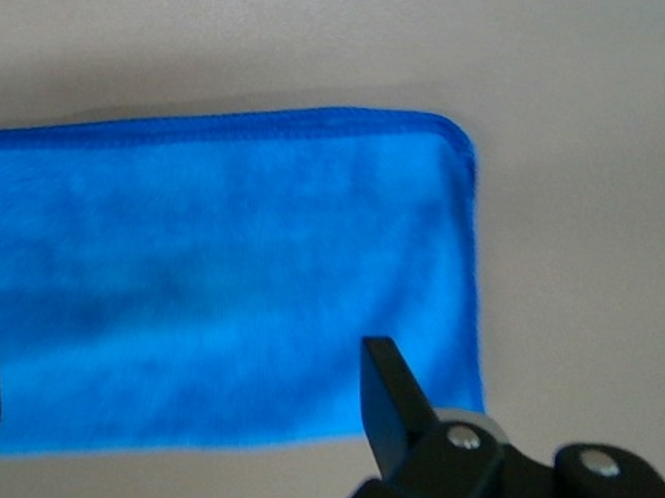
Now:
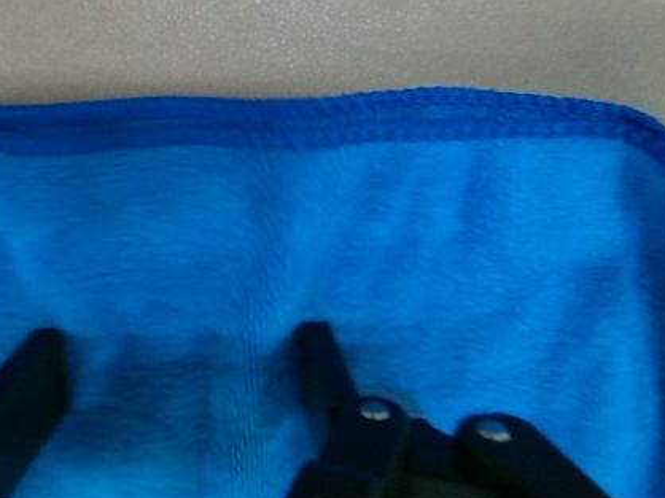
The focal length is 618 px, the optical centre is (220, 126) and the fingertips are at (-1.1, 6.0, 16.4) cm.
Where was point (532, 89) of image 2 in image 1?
[388, 105]
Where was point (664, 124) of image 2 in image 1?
[459, 125]
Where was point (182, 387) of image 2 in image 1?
[188, 274]
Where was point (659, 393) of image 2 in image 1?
[464, 271]
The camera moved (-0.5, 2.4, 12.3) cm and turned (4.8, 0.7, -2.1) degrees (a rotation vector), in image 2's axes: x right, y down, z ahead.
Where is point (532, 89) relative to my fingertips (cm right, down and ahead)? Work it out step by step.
In image 1: (388, 105)
Lens distortion: small
Without the rotation = (388, 105) rotated by (-4.8, -0.7, 2.1) degrees = (380, 163)
Parallax in x = 380 - 532 = -152 px
Pixels from centre = 380 - 220 = 160 px
Depth = (focal length * move right - pixels from centre * move ahead) / parallax = (618 * (-0.5) - 160 * 12.3) / (-152) = (-309 - 1968) / (-152) = -2277 / (-152) = 15.0 cm
Right of the camera = (x - centre x) * depth / focal length = (532 - 220) * 15.0 / 618 = 7.6 cm
Down from the camera = (y - centre y) * depth / focal length = (89 - 126) * 15.0 / 618 = -0.9 cm
Offset = (right, down, depth) - fingertips = (7.6, -0.9, 15.0) - (-1.1, 6.0, 16.4) = (8.7, -6.9, -1.4) cm
Between the fingers? no
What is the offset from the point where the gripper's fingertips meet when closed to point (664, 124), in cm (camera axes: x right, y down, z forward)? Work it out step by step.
In image 1: (459, 125)
Lens distortion: small
Without the rotation = (459, 125) rotated by (-4.8, -0.7, 2.1) degrees = (450, 185)
Parallax in x = 450 - 664 = -214 px
Pixels from centre = 450 - 220 = 230 px
Depth = (focal length * move right - pixels from centre * move ahead) / parallax = (618 * (-0.5) - 230 * 12.3) / (-214) = (-309 - 2829) / (-214) = -3138 / (-214) = 14.7 cm
Right of the camera = (x - centre x) * depth / focal length = (664 - 220) * 14.7 / 618 = 10.6 cm
Down from the camera = (y - centre y) * depth / focal length = (124 - 126) * 14.7 / 618 = 0.0 cm
Offset = (right, down, depth) - fingertips = (10.6, 0.0, 14.7) - (-1.1, 6.0, 16.4) = (11.7, -6.0, -1.7) cm
Between the fingers? no
